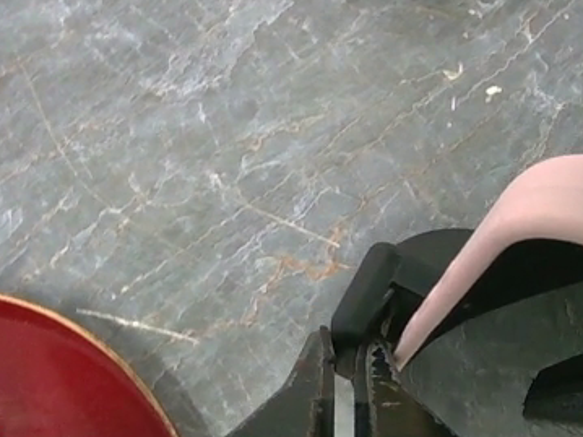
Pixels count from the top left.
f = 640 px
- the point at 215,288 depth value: 34.1 centimeters
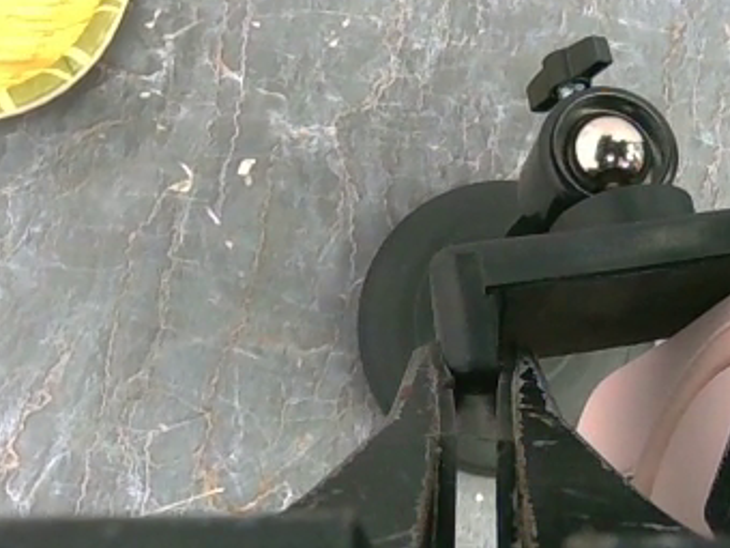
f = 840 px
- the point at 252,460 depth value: 31.4 centimeters
